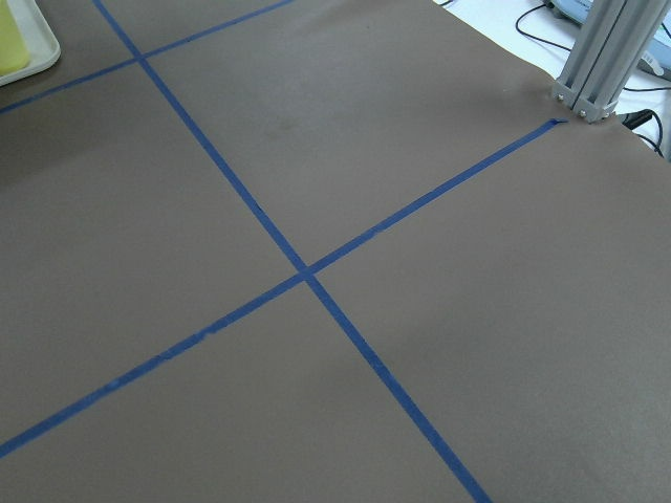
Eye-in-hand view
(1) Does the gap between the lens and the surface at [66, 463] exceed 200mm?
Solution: Yep.
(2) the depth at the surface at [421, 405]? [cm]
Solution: 38.5cm.
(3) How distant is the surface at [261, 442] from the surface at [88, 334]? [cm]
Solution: 18.1cm.
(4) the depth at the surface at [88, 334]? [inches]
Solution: 16.5in.
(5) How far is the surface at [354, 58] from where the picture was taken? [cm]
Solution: 62.9cm.
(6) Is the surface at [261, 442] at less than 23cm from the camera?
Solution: Nope.
